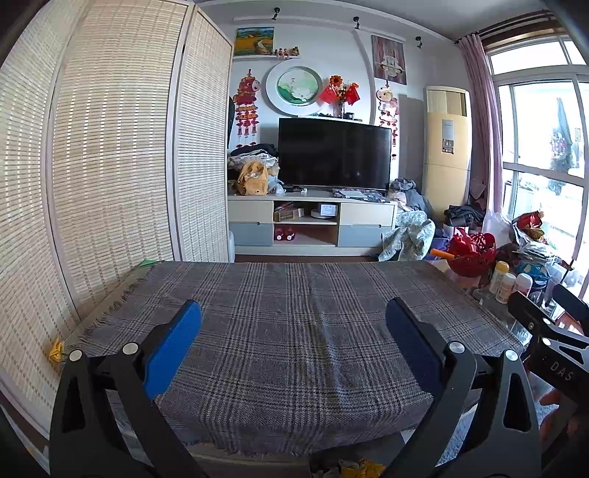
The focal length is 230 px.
nearest pick (the plaid cloth at (294, 331), the spot at pixel (256, 178)) - The plaid cloth at (294, 331).
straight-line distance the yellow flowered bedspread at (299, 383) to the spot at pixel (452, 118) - Not in this picture.
distance camera to the low cabinet - 1.78 m.
